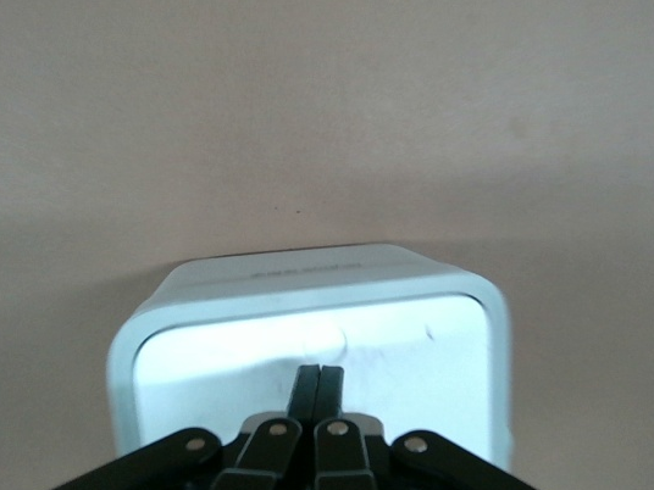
| spatial distance the point at [92, 438] to the point at [289, 89] (mm) | 236 |
| far object the point at [187, 432] vs the point at [92, 438] | point at [92, 438] |
| the point at [210, 212] distance to camera (mm) | 277 |
